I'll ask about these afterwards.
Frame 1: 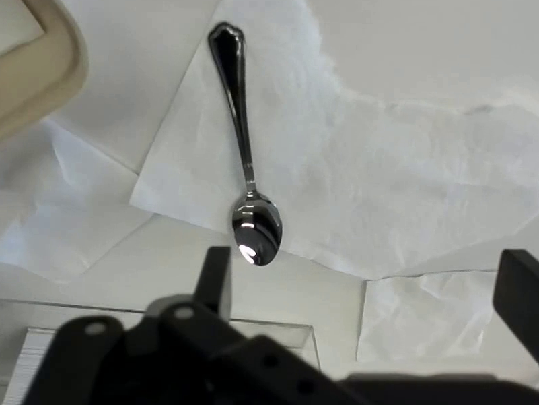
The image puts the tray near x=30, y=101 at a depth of 23.9 centimeters.
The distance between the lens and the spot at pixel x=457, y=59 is 28.8 centimeters.
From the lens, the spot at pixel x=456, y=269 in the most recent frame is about 40.3 centimeters away.
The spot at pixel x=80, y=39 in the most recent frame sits 21.8 centimeters from the camera.
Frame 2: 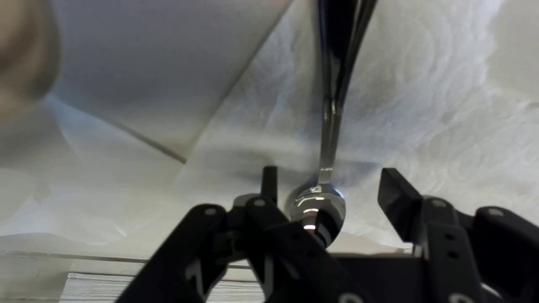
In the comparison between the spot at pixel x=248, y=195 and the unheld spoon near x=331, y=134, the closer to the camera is the unheld spoon near x=331, y=134.
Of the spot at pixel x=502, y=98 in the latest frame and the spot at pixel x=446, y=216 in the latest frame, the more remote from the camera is the spot at pixel x=502, y=98 in the latest frame.
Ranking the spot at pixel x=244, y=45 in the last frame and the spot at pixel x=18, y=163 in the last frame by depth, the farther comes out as the spot at pixel x=18, y=163 in the last frame.
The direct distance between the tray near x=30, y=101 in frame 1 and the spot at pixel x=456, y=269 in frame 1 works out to 33.1 centimeters.
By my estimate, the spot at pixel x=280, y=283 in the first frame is 39.6 centimeters from the camera.
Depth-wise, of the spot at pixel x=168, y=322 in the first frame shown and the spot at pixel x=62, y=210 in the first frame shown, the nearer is the spot at pixel x=168, y=322 in the first frame shown.
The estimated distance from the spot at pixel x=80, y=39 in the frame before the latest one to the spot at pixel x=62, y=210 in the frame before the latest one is 14.3 centimeters.
